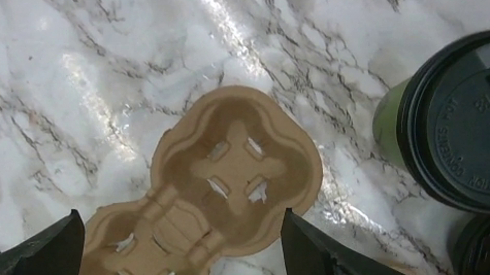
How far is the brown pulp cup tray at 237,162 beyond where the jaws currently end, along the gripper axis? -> 130 millimeters
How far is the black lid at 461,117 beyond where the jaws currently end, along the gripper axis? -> 58 millimeters
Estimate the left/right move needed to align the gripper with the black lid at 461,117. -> Right: 130 millimeters
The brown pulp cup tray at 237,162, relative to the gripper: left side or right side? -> Right
